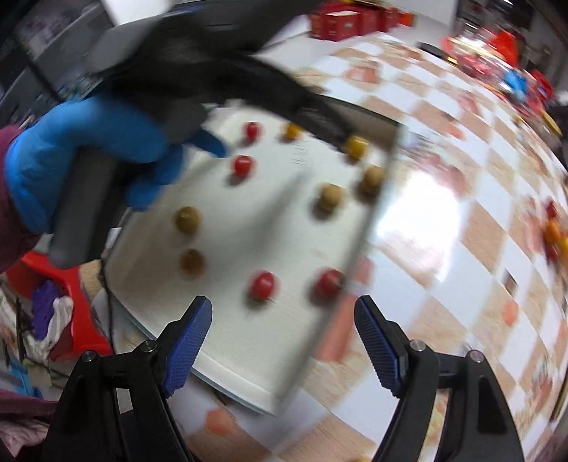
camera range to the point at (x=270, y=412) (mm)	143
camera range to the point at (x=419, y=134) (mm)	235
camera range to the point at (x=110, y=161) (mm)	80
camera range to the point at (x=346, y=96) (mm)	272
